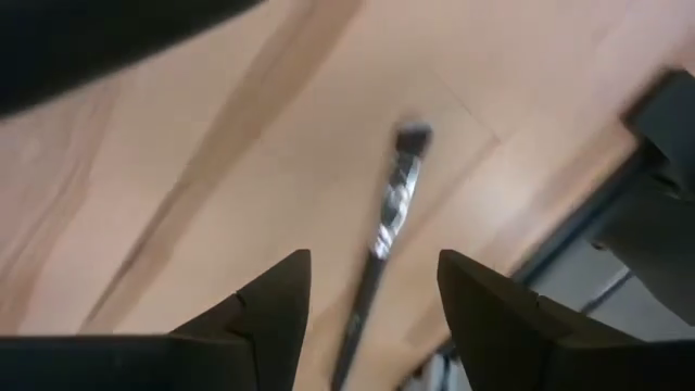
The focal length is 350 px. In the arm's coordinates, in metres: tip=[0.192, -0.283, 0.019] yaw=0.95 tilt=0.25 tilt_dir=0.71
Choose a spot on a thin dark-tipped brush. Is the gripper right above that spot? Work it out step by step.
Thin dark-tipped brush: pixel (388, 212)
Going straight down, the gripper lands at: (357, 219)
Gap right in the picture ~ 0.012 m
Gap up in the picture ~ 0.002 m
Picture right, in the arm's axes = (cos(yaw), sin(yaw)) = (cos(0.95), sin(0.95)) = (0.582, 0.813)
Picture up, in the arm's axes = (-sin(yaw), cos(yaw)) = (-0.813, 0.582)
Move = gap right * picture right + gap up * picture up = 0.012 * (0.582, 0.813) + 0.002 * (-0.813, 0.582) = (0.005, 0.011) m
New position = tip + move = (0.192, -0.283) + (0.005, 0.011) = (0.197, -0.272) m
Length of the move = sqrt(0.005**2 + 0.011**2) = 0.012 m
Lined up (within 0.02 m)? 0.012 < 0.02, so yes
